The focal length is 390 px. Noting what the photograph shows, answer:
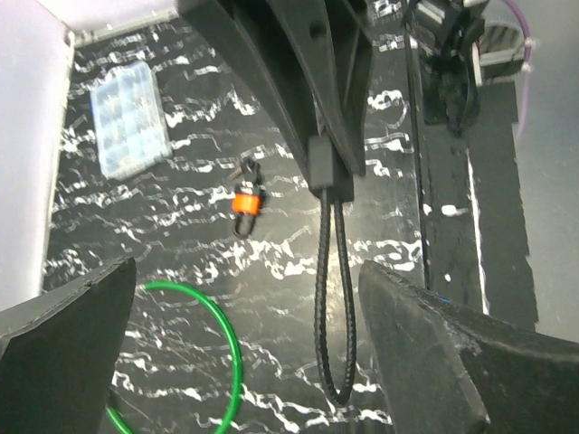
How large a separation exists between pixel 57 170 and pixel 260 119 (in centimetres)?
46.2

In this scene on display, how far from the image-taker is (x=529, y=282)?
1.663 ft

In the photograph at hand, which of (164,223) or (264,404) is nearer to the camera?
(264,404)

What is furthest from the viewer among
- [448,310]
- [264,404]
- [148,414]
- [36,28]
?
[36,28]

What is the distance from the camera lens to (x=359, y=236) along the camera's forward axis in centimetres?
57.7

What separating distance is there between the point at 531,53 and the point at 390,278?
590 millimetres

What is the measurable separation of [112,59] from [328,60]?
30.90 inches

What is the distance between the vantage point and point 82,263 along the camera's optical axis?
2.335 ft

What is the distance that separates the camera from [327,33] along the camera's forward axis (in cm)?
18.2

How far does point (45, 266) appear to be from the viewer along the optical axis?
0.738 metres

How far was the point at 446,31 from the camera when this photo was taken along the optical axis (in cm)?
47.6

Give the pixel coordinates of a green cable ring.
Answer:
(234, 357)

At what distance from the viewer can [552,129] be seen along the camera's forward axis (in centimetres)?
54.0

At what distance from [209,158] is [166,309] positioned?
270 millimetres

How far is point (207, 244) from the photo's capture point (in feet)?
2.114

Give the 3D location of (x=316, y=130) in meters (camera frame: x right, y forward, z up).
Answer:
(0.015, 0.231, 0.050)

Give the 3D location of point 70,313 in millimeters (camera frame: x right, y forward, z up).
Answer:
(-54, 90, -24)

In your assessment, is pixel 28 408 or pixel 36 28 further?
pixel 36 28
